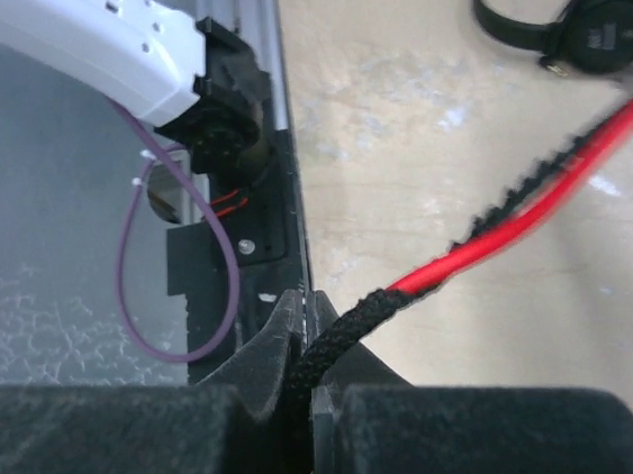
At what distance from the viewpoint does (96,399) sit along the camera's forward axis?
0.107 feet

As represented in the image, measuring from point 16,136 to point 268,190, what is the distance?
0.33 metres

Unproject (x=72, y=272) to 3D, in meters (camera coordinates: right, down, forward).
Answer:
(-0.242, 0.035, 0.478)

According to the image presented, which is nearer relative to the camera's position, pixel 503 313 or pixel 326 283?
pixel 503 313

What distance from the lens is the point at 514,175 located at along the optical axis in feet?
1.37

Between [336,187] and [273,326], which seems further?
[336,187]

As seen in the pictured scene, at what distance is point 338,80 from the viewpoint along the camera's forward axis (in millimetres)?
487

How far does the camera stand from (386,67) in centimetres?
47.9

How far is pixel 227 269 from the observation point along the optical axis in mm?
436

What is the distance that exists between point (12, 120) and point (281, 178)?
0.35 meters

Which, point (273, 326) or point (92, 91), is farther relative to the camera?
point (92, 91)

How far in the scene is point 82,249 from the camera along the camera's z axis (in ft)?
1.59

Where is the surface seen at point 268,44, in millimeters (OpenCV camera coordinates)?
(-51, -203, 519)

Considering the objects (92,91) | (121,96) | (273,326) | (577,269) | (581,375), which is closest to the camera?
(273,326)

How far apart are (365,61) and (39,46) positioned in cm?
30.5

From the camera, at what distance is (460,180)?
0.43 meters

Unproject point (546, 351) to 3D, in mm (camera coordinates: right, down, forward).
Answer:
(174, 86, 368)

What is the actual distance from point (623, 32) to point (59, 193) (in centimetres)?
54.3

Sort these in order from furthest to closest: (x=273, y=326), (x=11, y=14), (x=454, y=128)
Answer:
(x=454, y=128), (x=11, y=14), (x=273, y=326)

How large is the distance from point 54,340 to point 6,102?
0.31m

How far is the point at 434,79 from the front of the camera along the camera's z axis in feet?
1.52

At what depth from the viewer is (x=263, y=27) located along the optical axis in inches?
20.74

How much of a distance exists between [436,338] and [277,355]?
321 mm
